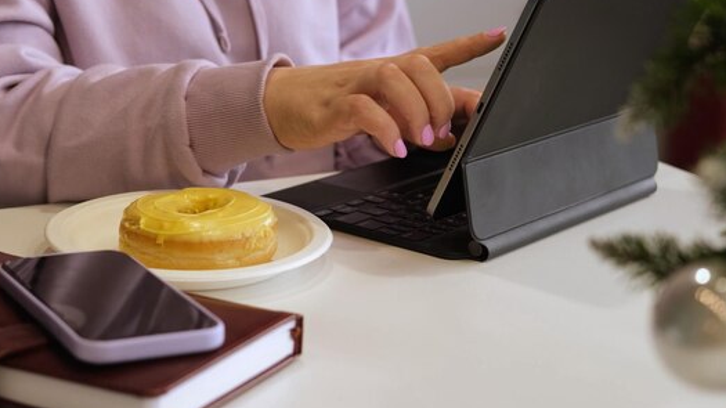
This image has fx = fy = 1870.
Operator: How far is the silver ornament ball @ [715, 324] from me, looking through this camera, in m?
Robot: 0.766m
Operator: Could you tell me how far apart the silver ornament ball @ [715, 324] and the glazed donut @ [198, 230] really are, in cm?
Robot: 44.8cm
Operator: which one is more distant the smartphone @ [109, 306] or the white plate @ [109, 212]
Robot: the white plate
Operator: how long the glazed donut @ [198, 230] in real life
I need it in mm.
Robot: 95mm
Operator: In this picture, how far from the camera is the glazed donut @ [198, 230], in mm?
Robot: 1136mm
